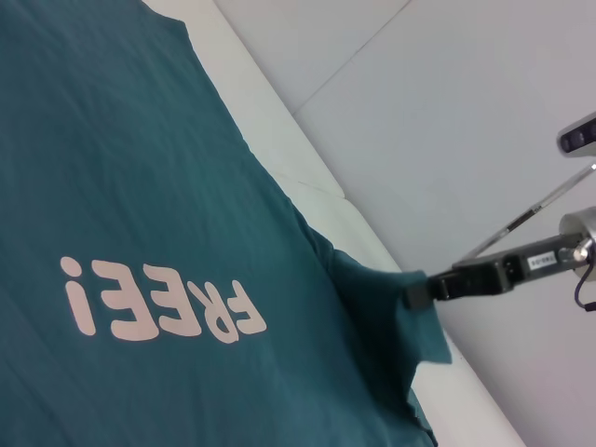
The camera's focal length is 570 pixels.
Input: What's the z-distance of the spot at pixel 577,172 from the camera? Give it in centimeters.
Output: 75.1
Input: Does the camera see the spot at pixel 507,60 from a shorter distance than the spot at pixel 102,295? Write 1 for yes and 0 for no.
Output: 0
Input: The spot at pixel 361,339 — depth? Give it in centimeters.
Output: 54.7
